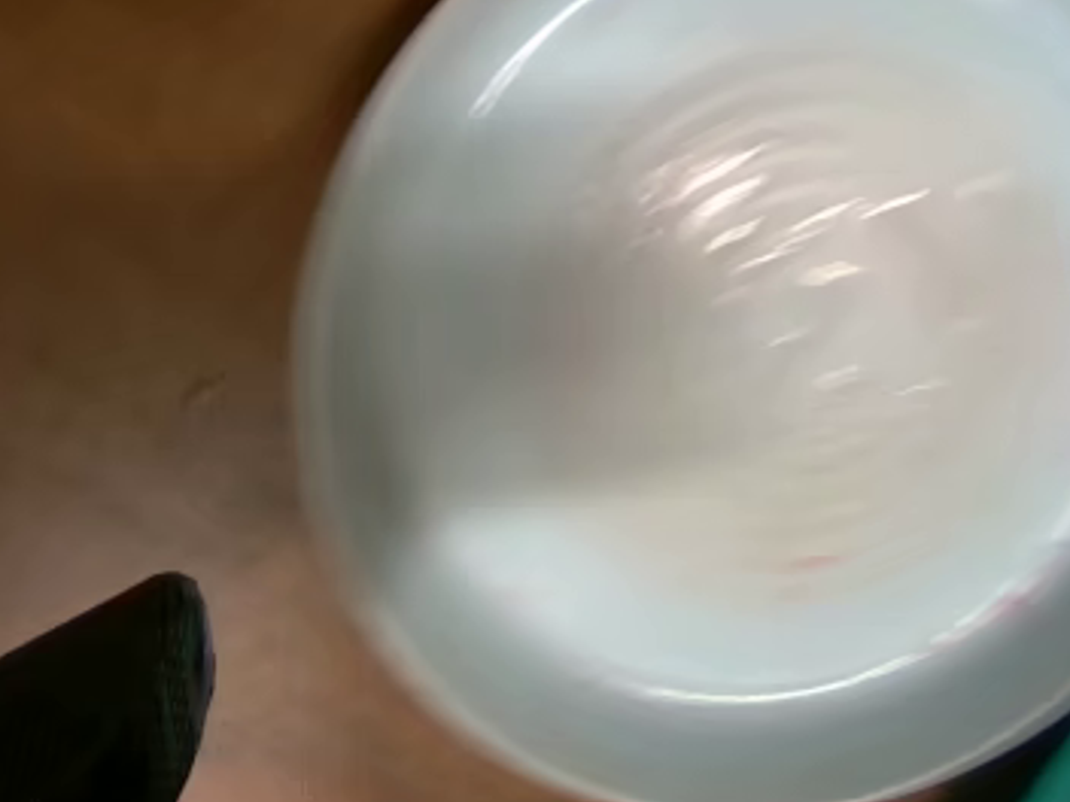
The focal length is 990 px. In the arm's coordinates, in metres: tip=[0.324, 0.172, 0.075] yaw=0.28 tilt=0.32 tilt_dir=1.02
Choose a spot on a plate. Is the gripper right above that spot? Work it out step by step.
Plate: pixel (800, 296)
Where the gripper would land: (549, 369)
Offset right in the image ≈ 0.045 m
Offset up in the image ≈ 0.011 m
Image right, in the arm's axes = (cos(yaw), sin(yaw)) = (cos(0.28), sin(0.28)) = (0.961, 0.276)
Image up, in the arm's axes = (-sin(yaw), cos(yaw)) = (-0.276, 0.961)
Move = offset right × image right + offset up × image up = 0.045 × (0.961, 0.276) + 0.011 × (-0.276, 0.961) = (0.040, 0.023) m
Target = tip + move = (0.324, 0.172) + (0.040, 0.023) = (0.364, 0.195) m
Length of the move = √(0.040² + 0.023²) = 0.046 m
Lined up (within 0.02 m)? 0.046 ≥ 0.02, so no
